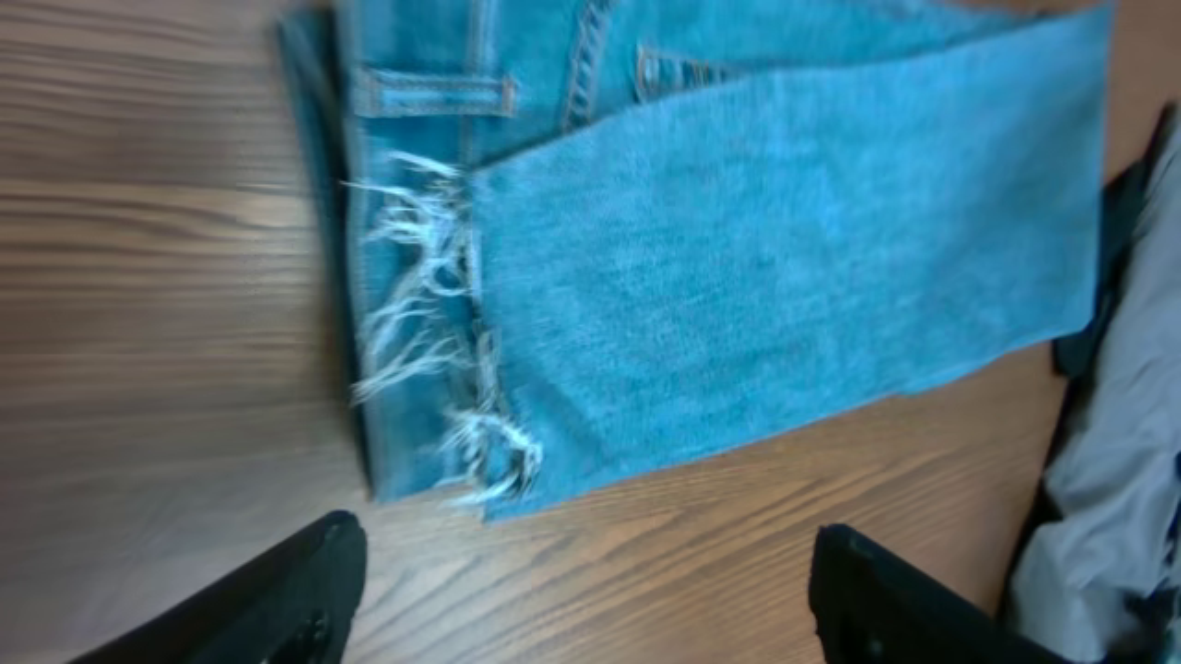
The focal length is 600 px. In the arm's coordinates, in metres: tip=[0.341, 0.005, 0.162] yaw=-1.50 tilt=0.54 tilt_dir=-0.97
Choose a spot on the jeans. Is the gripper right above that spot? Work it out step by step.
Jeans: at (724, 211)
Going straight down, the gripper lands at: (421, 371)
Offset right in the picture ≈ 0.133 m
Offset up in the picture ≈ 0.055 m
Picture right, in the arm's axes = (cos(yaw), sin(yaw)) = (cos(-1.50), sin(-1.50)) = (0.071, -0.997)
Picture up, in the arm's axes = (-sin(yaw), cos(yaw)) = (0.997, 0.071)
Move = offset right * picture right + offset up * picture up = 0.133 * (0.071, -0.997) + 0.055 * (0.997, 0.071) = (0.064, -0.129) m
Target = tip + move = (0.341, 0.005) + (0.064, -0.129) = (0.405, -0.124) m
Distance to move = sqrt(0.064^2 + (-0.129)^2) = 0.144 m
Lined up (within 0.02 m)? 0.144 >= 0.02, so no
